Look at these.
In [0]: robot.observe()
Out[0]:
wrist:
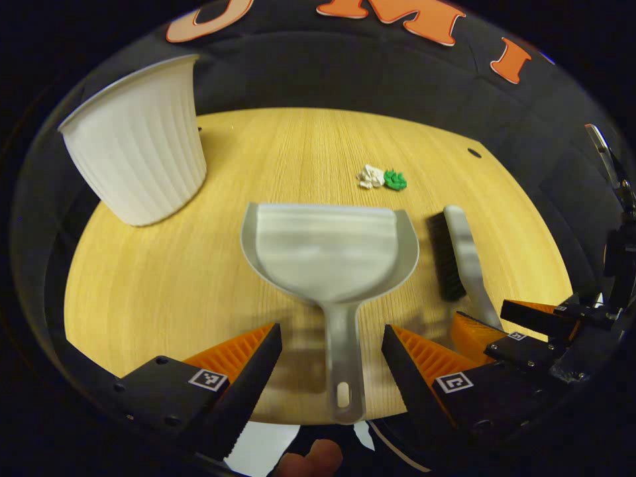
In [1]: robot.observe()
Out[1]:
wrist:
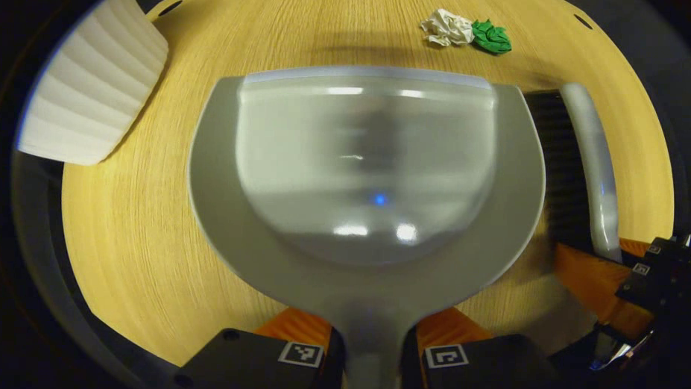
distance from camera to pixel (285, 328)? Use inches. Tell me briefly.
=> Looks like 3.5 inches.
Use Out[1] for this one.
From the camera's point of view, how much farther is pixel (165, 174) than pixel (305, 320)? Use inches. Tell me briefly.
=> 5.2 inches farther.
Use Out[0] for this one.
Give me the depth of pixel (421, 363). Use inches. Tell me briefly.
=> 3.5 inches.
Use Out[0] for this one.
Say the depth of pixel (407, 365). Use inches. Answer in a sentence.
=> It's about 3.7 inches away.
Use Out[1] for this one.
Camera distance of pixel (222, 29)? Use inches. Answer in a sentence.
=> I'd say 9.3 inches.
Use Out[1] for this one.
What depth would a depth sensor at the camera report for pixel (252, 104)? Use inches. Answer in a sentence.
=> Its depth is about 6.2 inches.
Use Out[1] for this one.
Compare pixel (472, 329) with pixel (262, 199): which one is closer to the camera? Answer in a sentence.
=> That would be pixel (472, 329).
